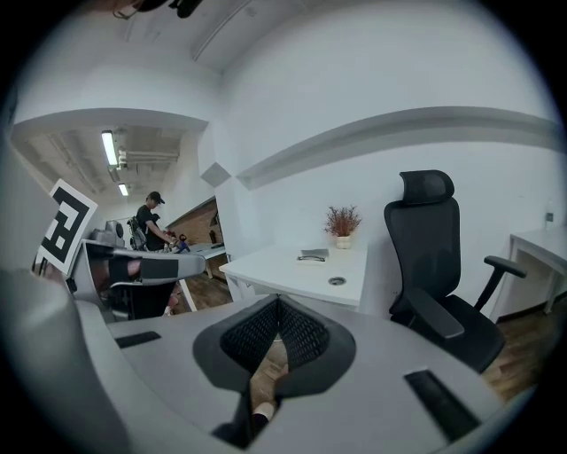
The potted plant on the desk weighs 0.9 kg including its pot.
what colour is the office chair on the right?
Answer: The office chair on the right is black.
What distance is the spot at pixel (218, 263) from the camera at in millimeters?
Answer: roughly 2285 mm
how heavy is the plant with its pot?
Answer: 0.9 kg
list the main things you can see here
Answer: There's a mesh office chair, white desks, a potted plant with reddish foliage, a black-and-white marker card, ceiling lights, a person in a cap and dark gripper jaws.
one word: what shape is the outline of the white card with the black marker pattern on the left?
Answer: Square
